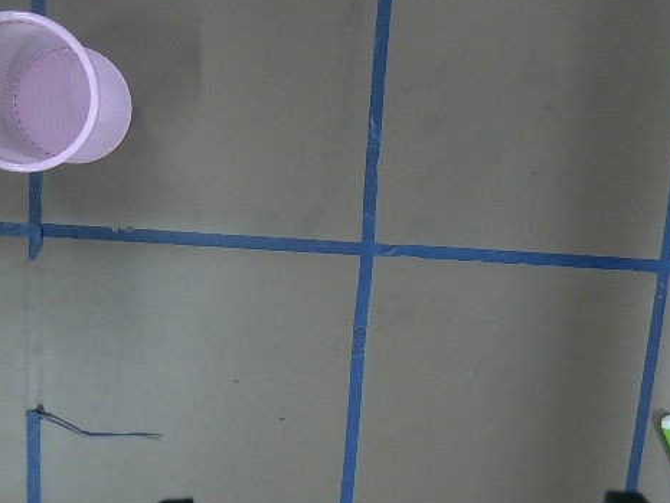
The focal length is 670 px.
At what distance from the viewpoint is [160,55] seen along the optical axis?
1.597 feet

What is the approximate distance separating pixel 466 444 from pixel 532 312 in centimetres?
12.1

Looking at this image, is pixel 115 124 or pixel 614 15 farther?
pixel 614 15

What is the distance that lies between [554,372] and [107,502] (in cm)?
37.3

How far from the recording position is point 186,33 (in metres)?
0.486

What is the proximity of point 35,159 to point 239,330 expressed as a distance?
189mm

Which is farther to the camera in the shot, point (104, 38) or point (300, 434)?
point (300, 434)

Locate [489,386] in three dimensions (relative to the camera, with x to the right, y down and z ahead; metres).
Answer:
(0.124, 0.109, 0.536)

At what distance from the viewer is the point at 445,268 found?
52.1cm

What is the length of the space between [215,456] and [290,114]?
0.896ft

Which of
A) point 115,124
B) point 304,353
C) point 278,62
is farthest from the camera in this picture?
point 304,353

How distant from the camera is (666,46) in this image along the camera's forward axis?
50.6 centimetres

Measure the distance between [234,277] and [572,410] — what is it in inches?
11.60

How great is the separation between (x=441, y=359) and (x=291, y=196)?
17.5 centimetres

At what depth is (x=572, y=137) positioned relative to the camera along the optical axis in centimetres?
51.2

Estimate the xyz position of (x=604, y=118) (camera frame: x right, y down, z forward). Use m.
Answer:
(0.206, -0.101, 0.511)

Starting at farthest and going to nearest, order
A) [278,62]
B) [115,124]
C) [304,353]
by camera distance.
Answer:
1. [304,353]
2. [278,62]
3. [115,124]

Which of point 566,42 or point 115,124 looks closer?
point 115,124

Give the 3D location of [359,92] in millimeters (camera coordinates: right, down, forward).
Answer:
(18, -117, 498)

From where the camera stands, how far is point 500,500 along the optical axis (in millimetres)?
551

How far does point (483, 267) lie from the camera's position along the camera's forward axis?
0.522 meters

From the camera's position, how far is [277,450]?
21.00 inches

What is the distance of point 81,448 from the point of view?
0.524 m
